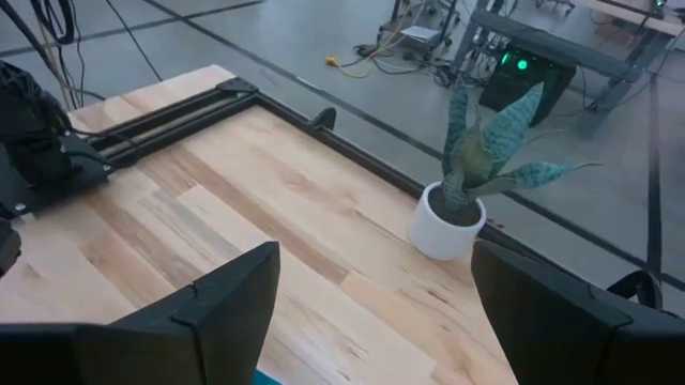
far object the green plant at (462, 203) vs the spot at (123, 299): the green plant at (462, 203)
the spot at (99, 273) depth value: 0.4 metres
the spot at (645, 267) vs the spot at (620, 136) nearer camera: the spot at (645, 267)
